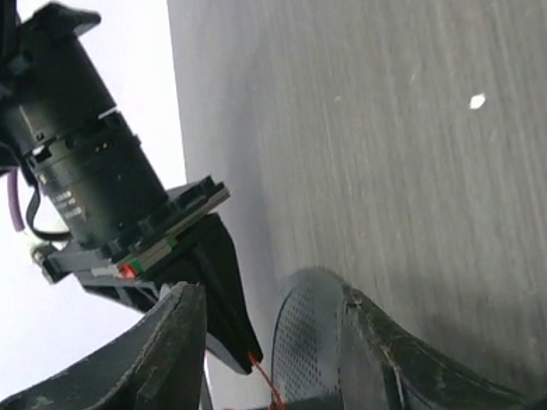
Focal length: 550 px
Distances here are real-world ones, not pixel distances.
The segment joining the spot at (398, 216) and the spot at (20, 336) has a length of 545 mm.
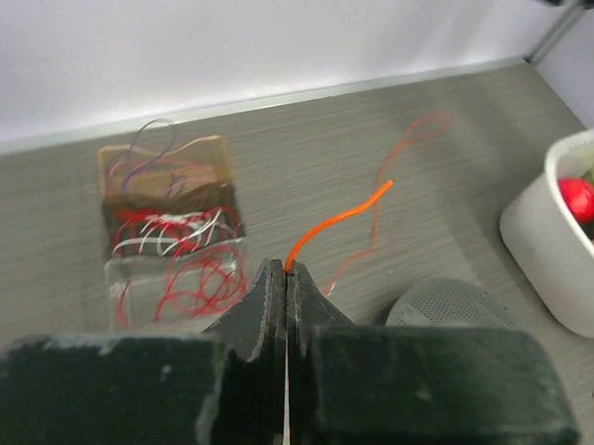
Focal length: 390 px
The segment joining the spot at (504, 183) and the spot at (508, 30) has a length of 358 mm.
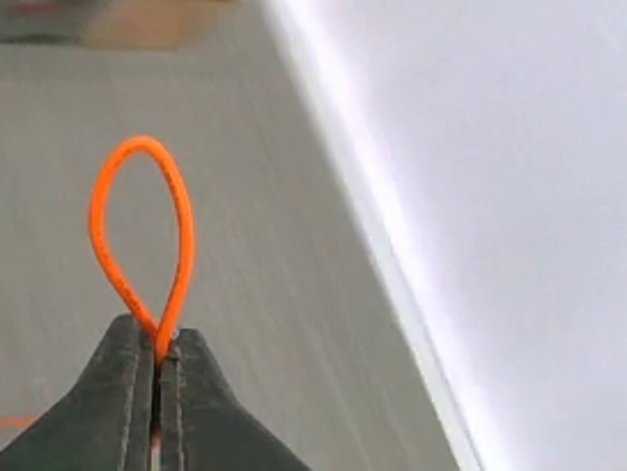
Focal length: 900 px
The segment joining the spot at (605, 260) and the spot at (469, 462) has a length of 168 mm.
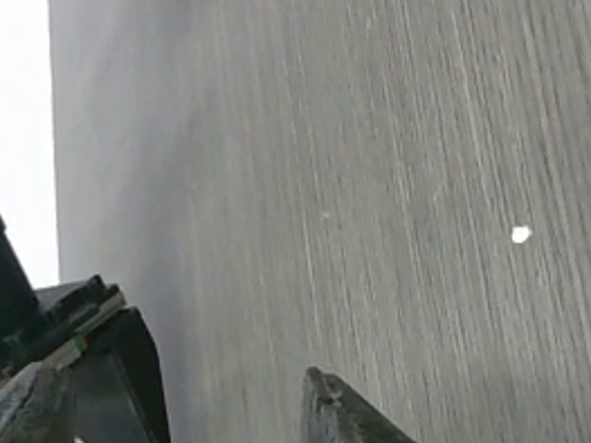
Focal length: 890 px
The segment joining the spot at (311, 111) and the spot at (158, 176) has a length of 165 mm.
